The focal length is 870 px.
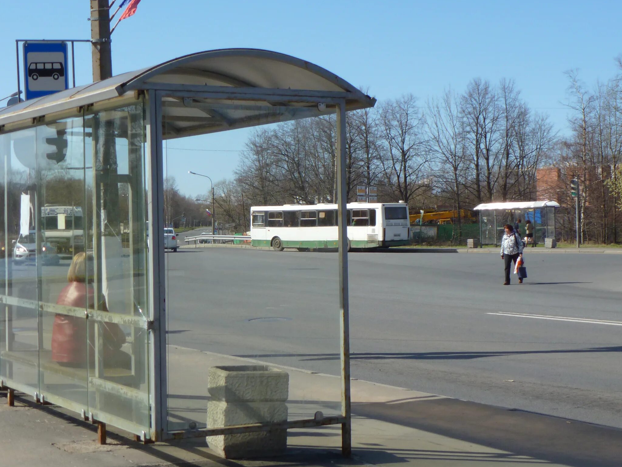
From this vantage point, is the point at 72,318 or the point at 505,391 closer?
the point at 72,318

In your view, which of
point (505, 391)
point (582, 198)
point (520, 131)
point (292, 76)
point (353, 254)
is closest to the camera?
point (292, 76)

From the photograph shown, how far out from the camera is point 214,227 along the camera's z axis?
11.5 meters

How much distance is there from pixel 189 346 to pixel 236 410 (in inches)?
230

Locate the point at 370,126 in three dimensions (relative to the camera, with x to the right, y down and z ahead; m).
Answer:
(5.42, -9.74, 79.90)

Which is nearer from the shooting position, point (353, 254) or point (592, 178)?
point (353, 254)

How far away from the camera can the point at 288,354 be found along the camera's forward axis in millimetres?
11749

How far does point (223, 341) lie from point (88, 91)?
285 inches

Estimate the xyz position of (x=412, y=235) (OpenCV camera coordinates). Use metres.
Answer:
(7.51, 0.14, 64.89)

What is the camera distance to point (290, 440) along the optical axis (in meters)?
6.90

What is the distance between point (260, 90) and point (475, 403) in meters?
3.92

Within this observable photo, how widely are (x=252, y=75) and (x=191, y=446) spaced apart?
2.89 meters

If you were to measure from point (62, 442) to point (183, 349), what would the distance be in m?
3.38

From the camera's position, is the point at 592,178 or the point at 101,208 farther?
the point at 592,178

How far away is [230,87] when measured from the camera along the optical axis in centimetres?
610

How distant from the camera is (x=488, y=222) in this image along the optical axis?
5845 cm

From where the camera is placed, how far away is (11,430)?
7184mm

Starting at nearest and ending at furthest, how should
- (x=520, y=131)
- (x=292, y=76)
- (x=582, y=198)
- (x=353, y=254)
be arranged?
(x=292, y=76)
(x=353, y=254)
(x=582, y=198)
(x=520, y=131)

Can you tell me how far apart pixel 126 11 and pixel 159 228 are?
6663 millimetres

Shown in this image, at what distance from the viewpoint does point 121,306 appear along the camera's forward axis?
634 centimetres

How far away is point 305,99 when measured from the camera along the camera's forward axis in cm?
656

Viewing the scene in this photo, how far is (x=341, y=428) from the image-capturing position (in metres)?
6.94

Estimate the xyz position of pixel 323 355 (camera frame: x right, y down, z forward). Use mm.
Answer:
(161, 1627, 11705)
